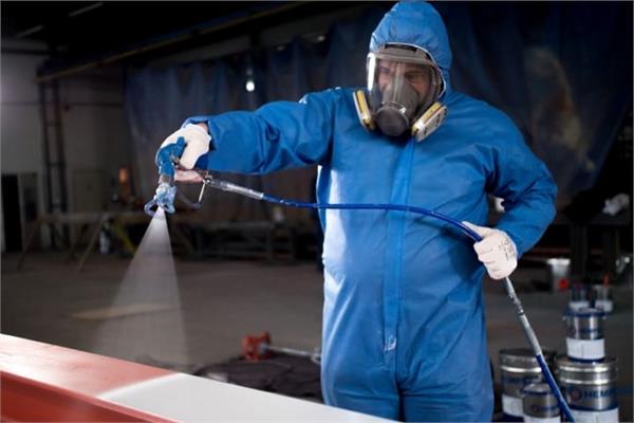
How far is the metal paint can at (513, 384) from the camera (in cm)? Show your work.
Edges: (521, 347), (521, 420)
Real size ≈ 30.4 cm
Size in the image = 420 − 347 = 73 px
Focal length ≈ 760 px
Distance = focal length × real size / size in the image = 760 × 30.4 / 73 = 316.5 cm
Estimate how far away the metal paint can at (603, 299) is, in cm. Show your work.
Edges: (605, 284), (607, 313)
Real size ≈ 22.1 cm
Size in the image = √((607 − 605)² + (313 − 284)²) = 29 px
Distance = focal length × real size / size in the image = 760 × 22.1 / 29 = 579.2 cm
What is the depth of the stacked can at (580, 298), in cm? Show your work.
Edges: (578, 283), (578, 310)
Real size ≈ 18.0 cm
Size in the image = 310 − 283 = 27 px
Distance = focal length × real size / size in the image = 760 × 18.0 / 27 = 506.7 cm
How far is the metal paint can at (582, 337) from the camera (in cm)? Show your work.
Edges: (584, 307), (584, 360)
Real size ≈ 21.3 cm
Size in the image = 360 − 307 = 53 px
Distance = focal length × real size / size in the image = 760 × 21.3 / 53 = 305.4 cm
